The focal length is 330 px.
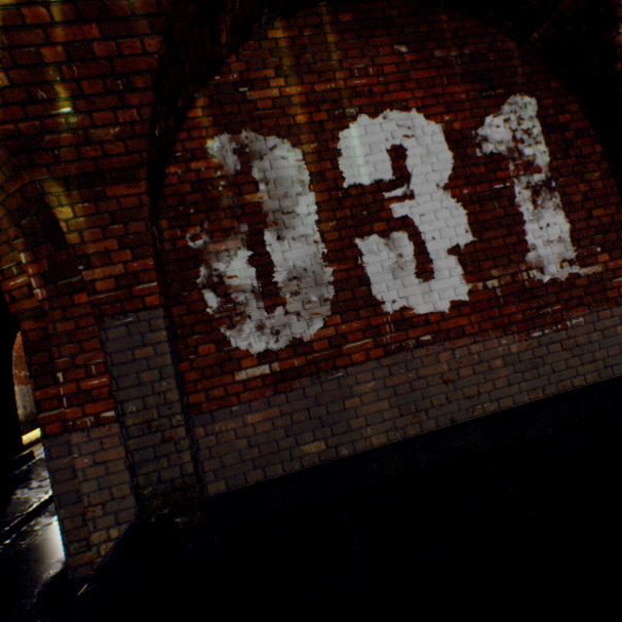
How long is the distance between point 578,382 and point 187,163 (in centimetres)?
414

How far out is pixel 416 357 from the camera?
298cm

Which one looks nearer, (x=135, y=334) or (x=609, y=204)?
(x=135, y=334)

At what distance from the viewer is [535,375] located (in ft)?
10.3

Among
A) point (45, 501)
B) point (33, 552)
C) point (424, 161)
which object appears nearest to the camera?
point (424, 161)

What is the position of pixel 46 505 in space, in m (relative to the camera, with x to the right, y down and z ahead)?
(-4.61, 3.39, 5.62)

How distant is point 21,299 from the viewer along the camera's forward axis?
255cm

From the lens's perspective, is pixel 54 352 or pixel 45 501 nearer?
pixel 54 352

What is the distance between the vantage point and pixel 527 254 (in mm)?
3224

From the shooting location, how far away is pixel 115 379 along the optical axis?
2405 mm

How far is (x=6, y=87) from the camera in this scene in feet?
6.77

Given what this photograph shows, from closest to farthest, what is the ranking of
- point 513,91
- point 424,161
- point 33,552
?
point 424,161 → point 513,91 → point 33,552

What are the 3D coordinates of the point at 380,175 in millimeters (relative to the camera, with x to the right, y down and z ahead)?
(637, -1255, 3055)

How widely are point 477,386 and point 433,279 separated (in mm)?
1060

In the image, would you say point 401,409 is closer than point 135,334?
No

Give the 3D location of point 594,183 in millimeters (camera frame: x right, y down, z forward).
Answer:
(2880, -1296, 3401)

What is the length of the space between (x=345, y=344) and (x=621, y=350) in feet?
9.16

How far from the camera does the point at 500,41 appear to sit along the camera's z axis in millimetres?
3357

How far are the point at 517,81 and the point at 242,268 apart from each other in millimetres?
3341

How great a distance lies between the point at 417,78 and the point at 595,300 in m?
2.78

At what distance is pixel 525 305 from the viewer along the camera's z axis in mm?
3178

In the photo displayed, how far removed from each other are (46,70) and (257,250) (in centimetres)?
177

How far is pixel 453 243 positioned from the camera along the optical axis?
3115mm
